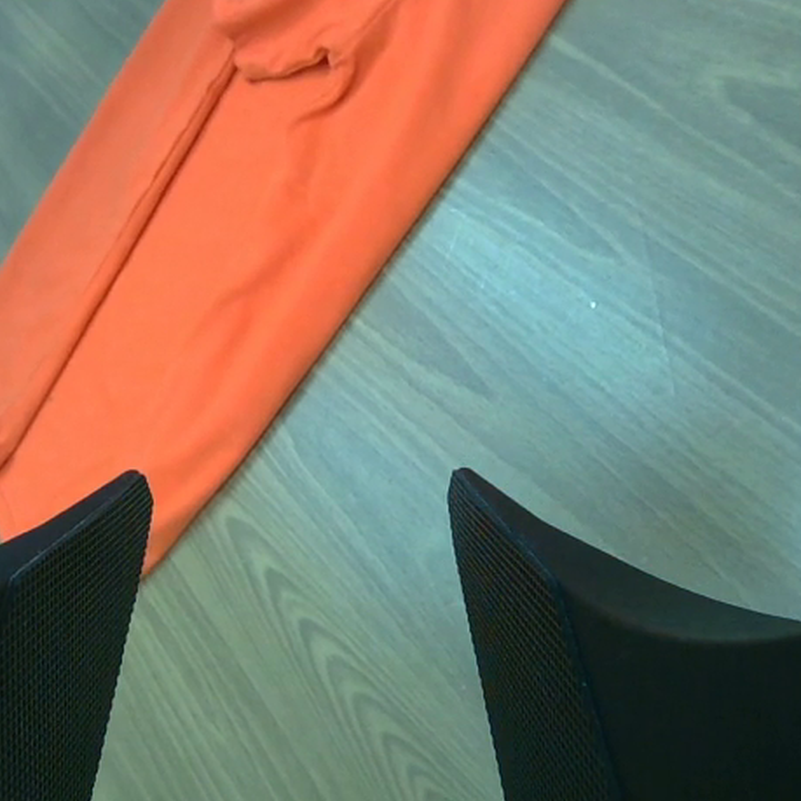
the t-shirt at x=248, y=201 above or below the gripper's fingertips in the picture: Above.
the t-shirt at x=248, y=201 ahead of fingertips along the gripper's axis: 230mm.
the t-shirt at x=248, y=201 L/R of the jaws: Left.
